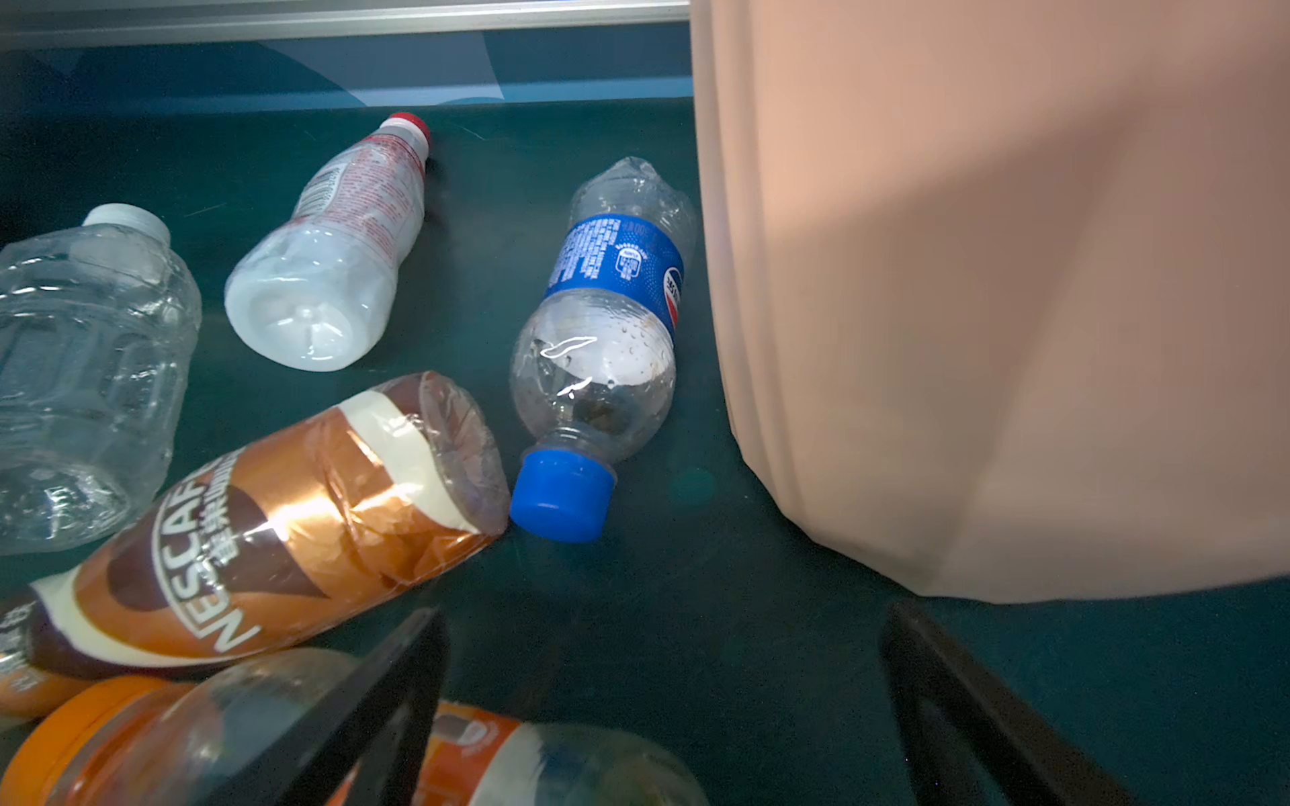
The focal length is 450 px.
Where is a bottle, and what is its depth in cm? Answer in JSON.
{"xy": [593, 365], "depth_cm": 15.8}
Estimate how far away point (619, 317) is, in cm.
16.5
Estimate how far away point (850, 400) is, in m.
0.10
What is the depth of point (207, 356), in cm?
23.2
